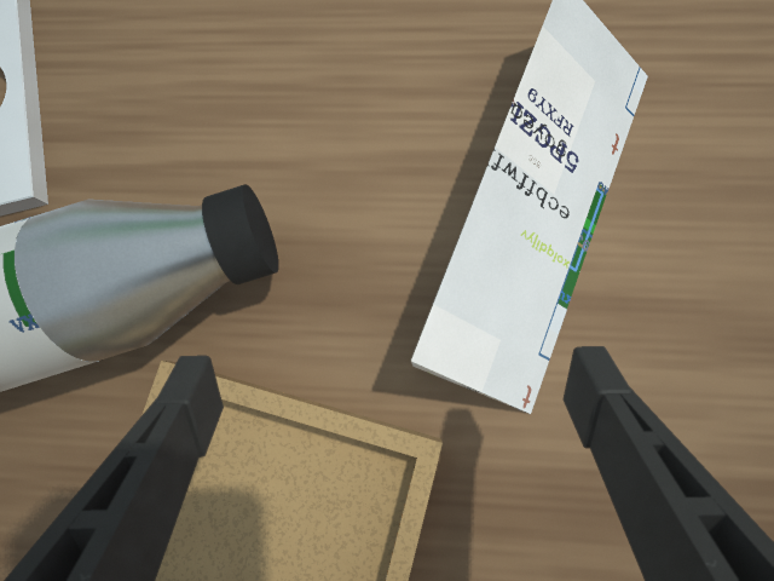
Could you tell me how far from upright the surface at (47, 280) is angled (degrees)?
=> 78°
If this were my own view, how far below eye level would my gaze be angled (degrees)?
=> 78°
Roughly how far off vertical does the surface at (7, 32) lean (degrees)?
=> 90°
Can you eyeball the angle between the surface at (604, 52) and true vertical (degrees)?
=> 52°
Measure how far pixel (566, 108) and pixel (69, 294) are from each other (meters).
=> 0.165 m
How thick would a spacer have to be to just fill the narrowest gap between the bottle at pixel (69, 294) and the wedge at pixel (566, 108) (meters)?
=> 0.052 m
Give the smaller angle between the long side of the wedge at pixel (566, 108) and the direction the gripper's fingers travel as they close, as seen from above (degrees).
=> 67°
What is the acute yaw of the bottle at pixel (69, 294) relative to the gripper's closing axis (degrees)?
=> 16°
